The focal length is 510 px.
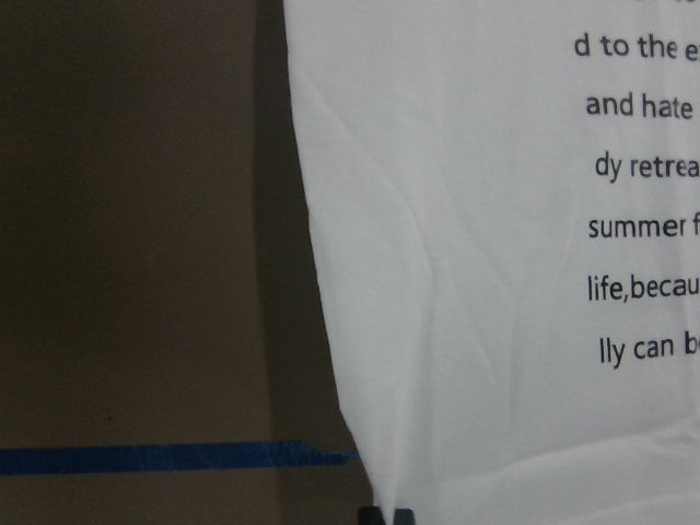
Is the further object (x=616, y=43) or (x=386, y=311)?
(x=616, y=43)

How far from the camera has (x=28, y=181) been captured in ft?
0.598

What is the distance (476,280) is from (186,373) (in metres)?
0.112

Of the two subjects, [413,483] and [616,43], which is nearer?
[413,483]

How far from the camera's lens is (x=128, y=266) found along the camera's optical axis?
7.30 inches

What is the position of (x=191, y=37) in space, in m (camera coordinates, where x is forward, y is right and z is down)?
(0.185, -0.058, -0.083)

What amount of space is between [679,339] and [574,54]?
0.120m

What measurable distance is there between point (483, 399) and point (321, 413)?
0.199 feet

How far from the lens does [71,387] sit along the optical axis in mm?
185

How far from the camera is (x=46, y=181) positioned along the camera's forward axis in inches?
7.19

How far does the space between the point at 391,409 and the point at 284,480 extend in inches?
2.14

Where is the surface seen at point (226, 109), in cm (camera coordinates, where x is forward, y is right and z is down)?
(18.6, -4.5, -5.7)

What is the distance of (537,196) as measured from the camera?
19.3 cm

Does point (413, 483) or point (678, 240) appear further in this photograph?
point (678, 240)

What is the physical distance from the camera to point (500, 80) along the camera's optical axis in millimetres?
190

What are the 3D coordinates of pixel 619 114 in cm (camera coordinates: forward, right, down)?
(19.7, 10.4, -5.9)

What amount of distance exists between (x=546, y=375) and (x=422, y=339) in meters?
0.055

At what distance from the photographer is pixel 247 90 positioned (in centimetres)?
18.7

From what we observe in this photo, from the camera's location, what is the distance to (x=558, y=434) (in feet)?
0.646

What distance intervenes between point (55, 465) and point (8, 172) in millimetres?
107

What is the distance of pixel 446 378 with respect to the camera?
182 mm
